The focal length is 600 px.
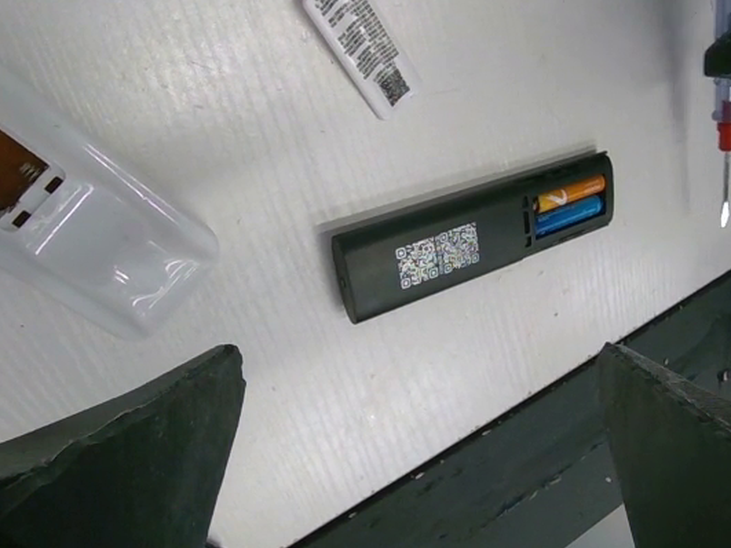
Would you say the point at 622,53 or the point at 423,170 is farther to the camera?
the point at 622,53

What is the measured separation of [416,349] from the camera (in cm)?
28.5

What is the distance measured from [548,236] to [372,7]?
0.131m

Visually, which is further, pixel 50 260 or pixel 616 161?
pixel 616 161

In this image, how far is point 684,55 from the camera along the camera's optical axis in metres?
0.300

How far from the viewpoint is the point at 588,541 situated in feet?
1.305

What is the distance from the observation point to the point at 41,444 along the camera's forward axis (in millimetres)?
89

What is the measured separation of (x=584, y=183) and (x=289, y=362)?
0.534ft

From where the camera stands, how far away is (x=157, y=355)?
0.772ft

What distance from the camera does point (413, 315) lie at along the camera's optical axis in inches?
10.96

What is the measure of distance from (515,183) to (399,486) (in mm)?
165

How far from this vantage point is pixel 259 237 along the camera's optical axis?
0.778 ft

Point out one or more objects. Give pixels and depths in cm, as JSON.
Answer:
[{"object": "black remote control", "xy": [463, 243], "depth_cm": 25.9}]

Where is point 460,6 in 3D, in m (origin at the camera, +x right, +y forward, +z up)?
(0.039, 0.242, 0.109)

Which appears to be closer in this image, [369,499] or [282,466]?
[282,466]

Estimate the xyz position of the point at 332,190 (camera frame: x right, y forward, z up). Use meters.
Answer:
(-0.013, 0.244, 0.033)

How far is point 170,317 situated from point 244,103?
0.084 meters

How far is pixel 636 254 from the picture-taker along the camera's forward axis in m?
0.330
